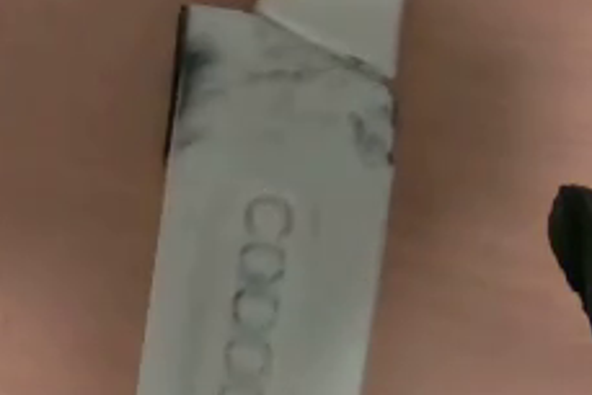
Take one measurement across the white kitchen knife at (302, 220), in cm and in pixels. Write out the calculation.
Physical size ≈ 4.4 cm
Endpoints: (166, 201), (384, 232)
Size in pixels = √((384 - 166)² + (232 - 201)²) = 220 px
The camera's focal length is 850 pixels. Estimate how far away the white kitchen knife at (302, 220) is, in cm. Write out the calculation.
Depth = focal length · physical size / size in pixels = 850 · 4.4 / 220 = 17.0 cm
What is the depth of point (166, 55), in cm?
18.2
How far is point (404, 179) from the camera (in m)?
0.181
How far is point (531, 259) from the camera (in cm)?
18.0
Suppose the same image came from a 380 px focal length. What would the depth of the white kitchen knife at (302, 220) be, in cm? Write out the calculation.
Depth = focal length · physical size / size in pixels = 380 · 4.4 / 220 = 7.6 cm
